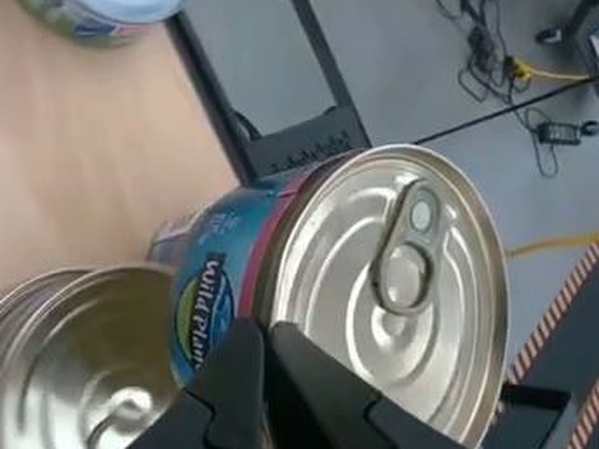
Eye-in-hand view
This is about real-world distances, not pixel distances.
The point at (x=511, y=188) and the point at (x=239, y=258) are 7.7 ft apart.
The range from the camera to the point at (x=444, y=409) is 0.5 ft.
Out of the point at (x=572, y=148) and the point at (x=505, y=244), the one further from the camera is the point at (x=572, y=148).
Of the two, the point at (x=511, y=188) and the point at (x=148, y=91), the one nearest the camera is the point at (x=148, y=91).
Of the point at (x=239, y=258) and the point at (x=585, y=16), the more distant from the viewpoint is the point at (x=585, y=16).
